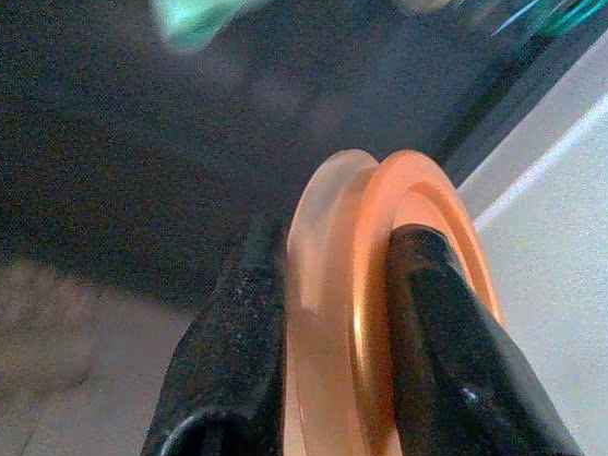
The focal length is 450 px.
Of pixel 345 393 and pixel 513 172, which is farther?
pixel 513 172

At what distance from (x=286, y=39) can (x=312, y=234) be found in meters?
0.487

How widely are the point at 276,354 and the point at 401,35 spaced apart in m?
0.525

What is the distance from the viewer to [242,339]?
0.061m

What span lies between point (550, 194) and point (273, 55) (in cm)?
37.8

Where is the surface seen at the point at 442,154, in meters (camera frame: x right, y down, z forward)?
(0.202, -0.108, 0.636)

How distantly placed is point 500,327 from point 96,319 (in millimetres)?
918

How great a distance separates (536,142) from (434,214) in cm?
49.4

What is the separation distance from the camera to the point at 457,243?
0.555 ft

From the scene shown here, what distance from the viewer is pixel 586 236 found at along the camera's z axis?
1.503 feet

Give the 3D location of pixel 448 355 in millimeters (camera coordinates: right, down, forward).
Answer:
(20, 18, 62)

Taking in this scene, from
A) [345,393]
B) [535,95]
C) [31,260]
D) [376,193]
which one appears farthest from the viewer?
[31,260]

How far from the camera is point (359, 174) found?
0.368 feet

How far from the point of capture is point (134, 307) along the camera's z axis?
0.908m

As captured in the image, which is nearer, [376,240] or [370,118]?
[376,240]

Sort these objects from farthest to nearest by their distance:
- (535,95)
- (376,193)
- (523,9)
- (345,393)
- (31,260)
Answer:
(31,260), (535,95), (523,9), (376,193), (345,393)

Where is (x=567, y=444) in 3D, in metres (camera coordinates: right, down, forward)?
(0.033, 0.027, 0.055)

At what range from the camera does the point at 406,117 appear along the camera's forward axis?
594 mm

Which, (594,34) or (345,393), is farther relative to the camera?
(594,34)

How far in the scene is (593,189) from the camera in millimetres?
469

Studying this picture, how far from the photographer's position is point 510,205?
1.903 feet

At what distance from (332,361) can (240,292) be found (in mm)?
24

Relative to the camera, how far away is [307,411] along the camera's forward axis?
0.273 feet
